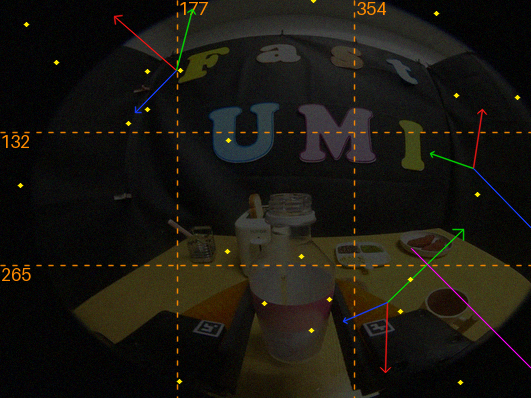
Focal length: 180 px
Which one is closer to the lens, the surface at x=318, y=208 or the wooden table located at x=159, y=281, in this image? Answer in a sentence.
The nearer one is the wooden table located at x=159, y=281.
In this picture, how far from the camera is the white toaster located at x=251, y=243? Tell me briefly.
Somewhere near 39.2 cm.
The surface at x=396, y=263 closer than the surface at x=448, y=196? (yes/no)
Yes
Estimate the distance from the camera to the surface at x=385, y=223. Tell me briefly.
Approximately 71.3 cm.
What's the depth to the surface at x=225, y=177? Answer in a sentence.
It's 74.8 cm away.
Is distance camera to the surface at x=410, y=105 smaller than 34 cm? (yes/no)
No
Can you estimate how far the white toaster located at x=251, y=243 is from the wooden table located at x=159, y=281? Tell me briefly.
Roughly 30.1 cm.
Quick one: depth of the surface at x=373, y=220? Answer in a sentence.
I'd say 71.4 cm.
